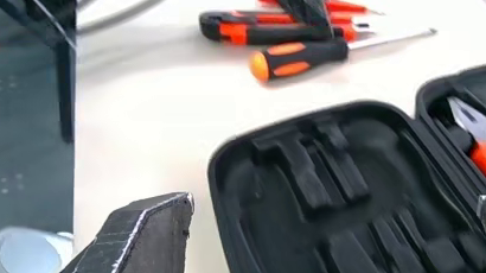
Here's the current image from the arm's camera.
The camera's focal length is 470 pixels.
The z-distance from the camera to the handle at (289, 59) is 37.1 cm.
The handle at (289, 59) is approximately 2.3 cm in width.
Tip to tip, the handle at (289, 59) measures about 8.5 cm.
